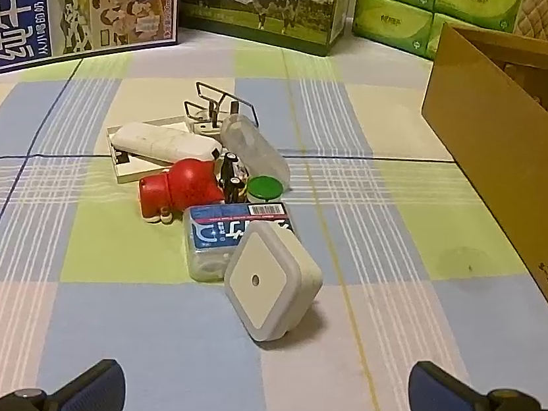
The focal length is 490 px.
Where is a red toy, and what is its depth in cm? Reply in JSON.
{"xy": [190, 184], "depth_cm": 39.0}
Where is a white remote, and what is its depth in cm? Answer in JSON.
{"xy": [142, 139], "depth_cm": 45.9}
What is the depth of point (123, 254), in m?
0.37
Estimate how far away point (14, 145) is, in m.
0.47
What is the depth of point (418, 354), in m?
0.33
